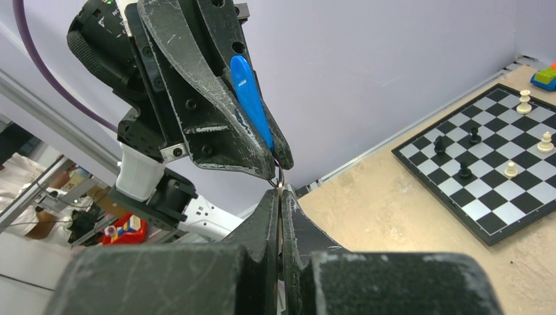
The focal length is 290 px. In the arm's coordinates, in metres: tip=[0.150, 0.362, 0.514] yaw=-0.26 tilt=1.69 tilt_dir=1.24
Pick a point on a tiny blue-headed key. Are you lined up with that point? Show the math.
Tiny blue-headed key: at (248, 94)
Where the gripper would land, going straight down: (279, 211)
Offset right in the picture ≈ 0.014 m (as if seen from straight overhead; perspective puts the point's pixel left of the landing spot)
Offset up in the picture ≈ 0.022 m
Picture right, in the arm's axes = (cos(yaw), sin(yaw)) = (cos(-0.26), sin(-0.26)) = (0.966, -0.257)
Picture up, in the arm's axes = (-sin(yaw), cos(yaw)) = (0.257, 0.966)
Move = offset right × picture right + offset up × picture up = 0.014 × (0.966, -0.257) + 0.022 × (0.257, 0.966) = (0.019, 0.018) m
Goal = tip + move = (0.150, 0.362) + (0.019, 0.018) = (0.169, 0.380) m
Distance to move = √(0.019² + 0.018²) = 0.026 m
Lined up (within 0.02 m)? 0.026 ≥ 0.02, so no
